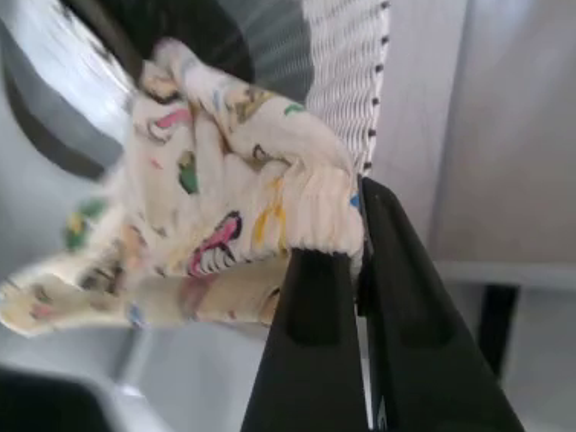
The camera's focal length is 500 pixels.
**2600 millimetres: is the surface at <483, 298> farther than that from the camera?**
no

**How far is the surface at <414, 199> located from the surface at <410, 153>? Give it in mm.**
Looks like 103 millimetres.

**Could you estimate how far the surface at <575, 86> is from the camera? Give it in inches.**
I'd say 37.4 inches.

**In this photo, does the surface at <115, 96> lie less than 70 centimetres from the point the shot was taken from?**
yes

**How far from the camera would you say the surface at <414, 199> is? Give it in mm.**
Somewhere near 1095 millimetres.

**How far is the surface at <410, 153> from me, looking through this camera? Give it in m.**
1.099 metres, roughly.

